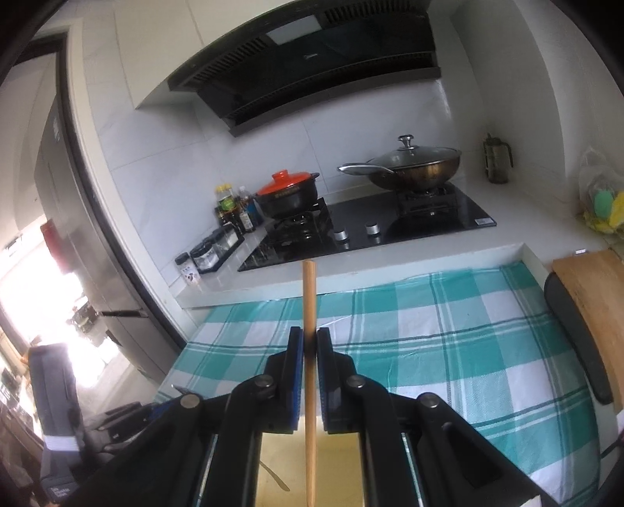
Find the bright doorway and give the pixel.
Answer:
(35,304)

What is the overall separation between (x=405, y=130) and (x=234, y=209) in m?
0.800

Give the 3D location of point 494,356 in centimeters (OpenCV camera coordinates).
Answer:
(28.9, 13.4, 27.1)

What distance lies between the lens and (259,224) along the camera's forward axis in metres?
1.093

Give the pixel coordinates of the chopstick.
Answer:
[310, 374]

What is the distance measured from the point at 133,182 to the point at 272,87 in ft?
1.935

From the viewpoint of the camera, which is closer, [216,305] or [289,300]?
[289,300]

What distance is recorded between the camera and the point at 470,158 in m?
0.741

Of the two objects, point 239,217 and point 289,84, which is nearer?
point 289,84

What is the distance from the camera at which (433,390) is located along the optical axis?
0.917 feet

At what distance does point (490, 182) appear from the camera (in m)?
0.671

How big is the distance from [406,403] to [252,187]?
1.126m

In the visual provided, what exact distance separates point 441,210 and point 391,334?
1.342 feet

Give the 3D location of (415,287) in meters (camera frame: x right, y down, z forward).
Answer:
(0.225, 0.037, 0.471)

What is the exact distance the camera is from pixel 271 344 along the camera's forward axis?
1.597 feet

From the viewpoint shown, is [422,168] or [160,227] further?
[160,227]

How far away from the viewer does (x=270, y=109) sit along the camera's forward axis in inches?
30.22

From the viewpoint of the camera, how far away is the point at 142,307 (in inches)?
29.62

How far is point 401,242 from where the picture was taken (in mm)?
545
